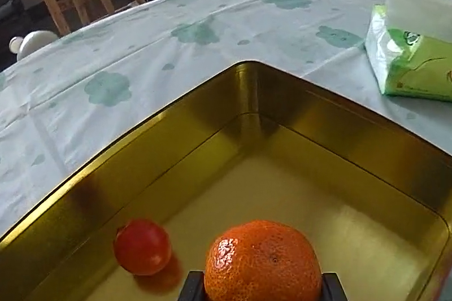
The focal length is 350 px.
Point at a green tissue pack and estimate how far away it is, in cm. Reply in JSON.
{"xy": [433, 47], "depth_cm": 24.4}
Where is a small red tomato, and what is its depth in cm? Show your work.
Position in the image: (141, 245)
Edge pixels: (126, 224), (158, 272)
Size in pixels = sqrt((158 - 126)**2 + (272 - 224)**2) = 58 px
True size ~ 3.0 cm
Distance from the camera = focal length * true size / size in pixels = 350 * 3.0 / 58 = 18.1 cm
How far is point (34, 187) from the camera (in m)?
0.228
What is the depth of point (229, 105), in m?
0.244
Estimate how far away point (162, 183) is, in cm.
22.6
